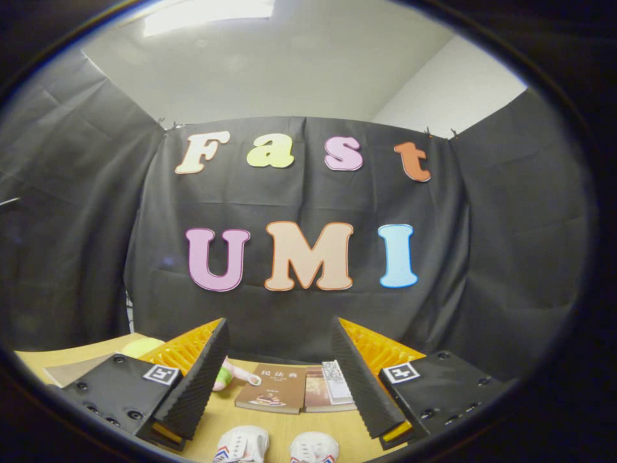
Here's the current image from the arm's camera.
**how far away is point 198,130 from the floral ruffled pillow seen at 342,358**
I can't answer that: there isn't a floral ruffled pillow in the photo.

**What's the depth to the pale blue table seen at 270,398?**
I can't see the pale blue table here.

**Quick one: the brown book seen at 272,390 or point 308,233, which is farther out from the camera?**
Looks like point 308,233.

